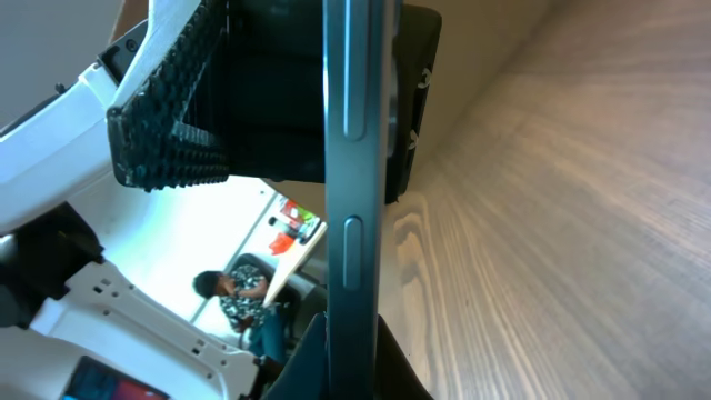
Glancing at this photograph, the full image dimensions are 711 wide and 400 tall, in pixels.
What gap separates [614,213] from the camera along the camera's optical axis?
299 millimetres

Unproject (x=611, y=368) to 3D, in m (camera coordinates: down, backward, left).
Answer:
(0.112, -0.235, -0.171)

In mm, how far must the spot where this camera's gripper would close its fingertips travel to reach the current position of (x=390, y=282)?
522

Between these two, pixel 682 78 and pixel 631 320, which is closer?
pixel 631 320

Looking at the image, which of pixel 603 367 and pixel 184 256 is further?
pixel 184 256

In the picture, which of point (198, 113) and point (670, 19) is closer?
point (198, 113)

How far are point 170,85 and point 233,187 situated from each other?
2476mm

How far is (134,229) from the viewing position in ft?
8.352

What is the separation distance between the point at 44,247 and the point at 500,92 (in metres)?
0.671

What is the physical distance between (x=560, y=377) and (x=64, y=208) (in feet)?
1.434

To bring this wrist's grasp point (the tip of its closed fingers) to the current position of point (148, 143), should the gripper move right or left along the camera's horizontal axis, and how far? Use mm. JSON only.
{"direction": "left", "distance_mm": 40}

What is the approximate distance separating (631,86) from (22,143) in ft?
1.736

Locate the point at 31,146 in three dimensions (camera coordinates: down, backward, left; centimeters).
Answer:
(-3.5, -23.8, 21.4)

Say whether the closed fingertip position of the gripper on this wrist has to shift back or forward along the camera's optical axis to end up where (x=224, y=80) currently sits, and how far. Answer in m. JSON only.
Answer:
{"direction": "forward", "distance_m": 0.030}

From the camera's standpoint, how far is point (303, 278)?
7.635 ft

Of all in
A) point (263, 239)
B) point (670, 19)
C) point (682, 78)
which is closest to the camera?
point (682, 78)

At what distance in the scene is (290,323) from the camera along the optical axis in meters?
2.269

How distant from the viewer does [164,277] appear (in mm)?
2671

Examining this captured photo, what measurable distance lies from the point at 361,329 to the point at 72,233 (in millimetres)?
368

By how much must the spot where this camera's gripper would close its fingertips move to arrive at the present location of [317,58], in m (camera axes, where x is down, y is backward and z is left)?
(-0.084, -0.030, 0.012)

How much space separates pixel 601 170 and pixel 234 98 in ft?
1.140

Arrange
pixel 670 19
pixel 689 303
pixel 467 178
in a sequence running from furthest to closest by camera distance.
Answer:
pixel 467 178, pixel 670 19, pixel 689 303

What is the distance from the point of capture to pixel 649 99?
1.104ft

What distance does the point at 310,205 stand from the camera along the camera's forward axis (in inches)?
33.46

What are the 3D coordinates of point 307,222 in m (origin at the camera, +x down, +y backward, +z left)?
(0.135, -2.065, 0.257)

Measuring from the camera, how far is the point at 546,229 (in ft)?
1.172

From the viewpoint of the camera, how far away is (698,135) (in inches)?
10.85
